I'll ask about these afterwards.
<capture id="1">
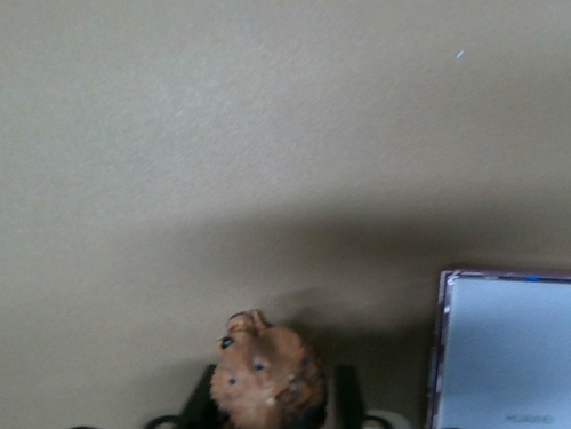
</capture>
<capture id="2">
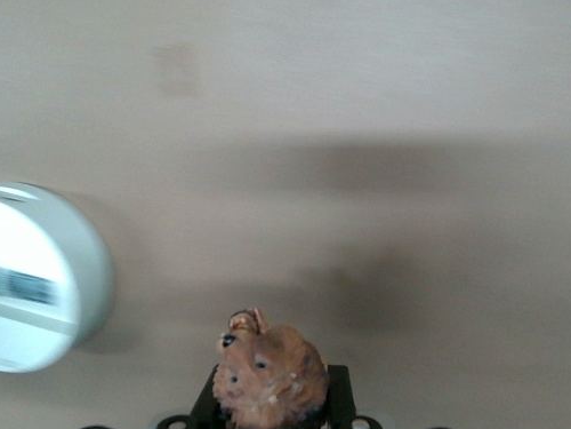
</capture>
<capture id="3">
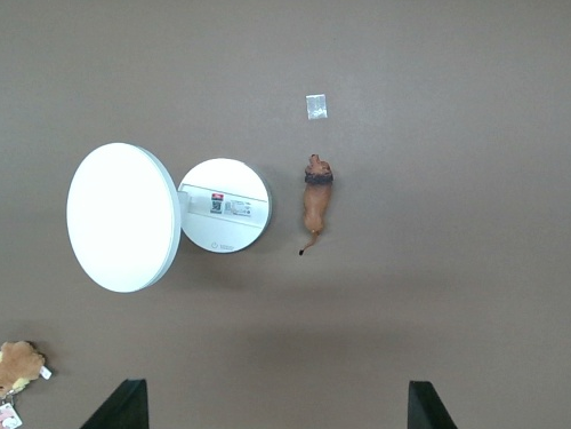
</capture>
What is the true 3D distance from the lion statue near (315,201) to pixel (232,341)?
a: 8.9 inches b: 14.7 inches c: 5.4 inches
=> a
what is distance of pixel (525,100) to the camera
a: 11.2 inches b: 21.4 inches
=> b
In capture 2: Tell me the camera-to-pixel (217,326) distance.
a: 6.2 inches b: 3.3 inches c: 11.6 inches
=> c
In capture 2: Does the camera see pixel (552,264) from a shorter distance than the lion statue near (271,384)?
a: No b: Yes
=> a
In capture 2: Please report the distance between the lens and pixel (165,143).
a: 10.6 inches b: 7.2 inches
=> a
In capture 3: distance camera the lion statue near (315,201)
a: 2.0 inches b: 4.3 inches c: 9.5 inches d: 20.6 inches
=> d
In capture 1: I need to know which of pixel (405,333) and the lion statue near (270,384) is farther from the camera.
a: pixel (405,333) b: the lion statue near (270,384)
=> a
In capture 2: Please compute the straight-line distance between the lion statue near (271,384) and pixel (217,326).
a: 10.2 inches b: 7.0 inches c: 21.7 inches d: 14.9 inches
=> b
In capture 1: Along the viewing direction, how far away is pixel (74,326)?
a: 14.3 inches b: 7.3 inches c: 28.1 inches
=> b
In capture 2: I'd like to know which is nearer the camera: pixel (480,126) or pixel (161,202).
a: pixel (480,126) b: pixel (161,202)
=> a
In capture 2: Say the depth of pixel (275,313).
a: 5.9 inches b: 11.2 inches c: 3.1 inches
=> b
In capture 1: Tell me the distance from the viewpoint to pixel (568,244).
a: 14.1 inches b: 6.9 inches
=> b
